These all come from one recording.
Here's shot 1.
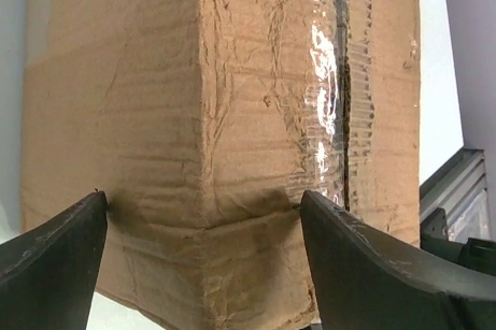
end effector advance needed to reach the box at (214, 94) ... 7 millimetres
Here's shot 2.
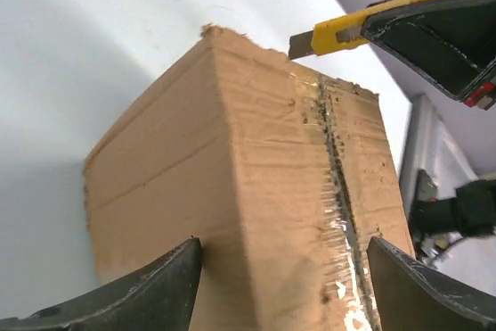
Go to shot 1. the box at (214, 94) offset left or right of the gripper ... right by 5 millimetres
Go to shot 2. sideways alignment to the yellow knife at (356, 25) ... right by 51 millimetres
